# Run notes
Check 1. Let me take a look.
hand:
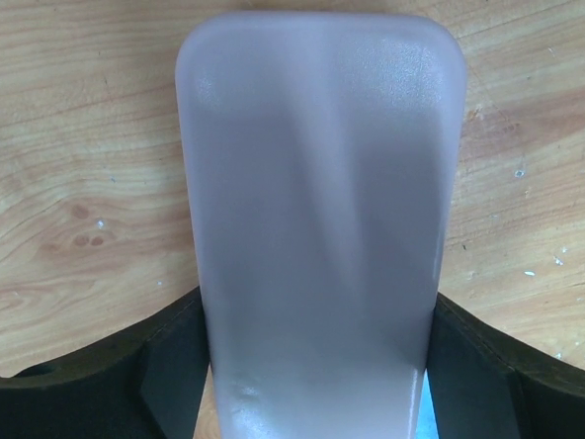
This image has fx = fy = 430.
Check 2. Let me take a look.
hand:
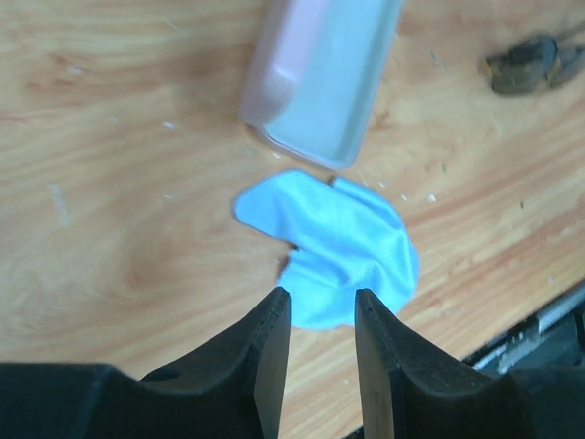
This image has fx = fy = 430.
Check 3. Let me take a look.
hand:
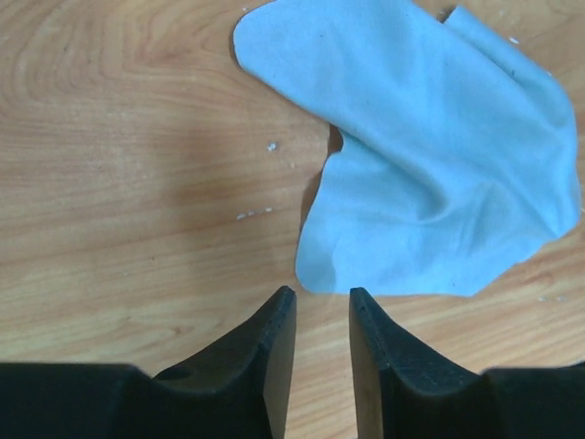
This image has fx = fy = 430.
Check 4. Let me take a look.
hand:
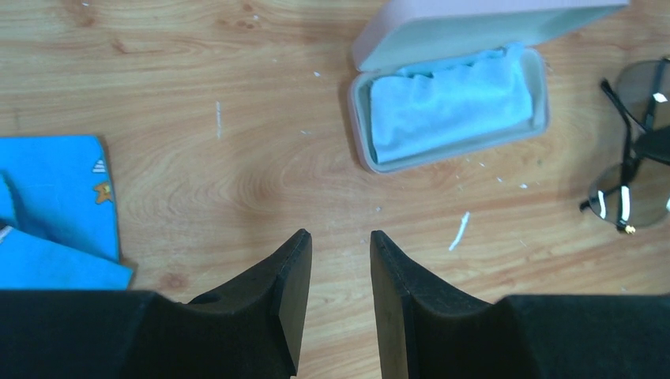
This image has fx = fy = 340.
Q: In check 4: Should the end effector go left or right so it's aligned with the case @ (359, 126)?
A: Right
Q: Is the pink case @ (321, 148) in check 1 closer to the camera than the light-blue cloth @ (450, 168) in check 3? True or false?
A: True
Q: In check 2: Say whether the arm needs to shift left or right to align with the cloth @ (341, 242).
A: Right
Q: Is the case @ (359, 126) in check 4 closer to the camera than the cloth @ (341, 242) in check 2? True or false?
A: True
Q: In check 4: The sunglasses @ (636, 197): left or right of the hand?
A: Right
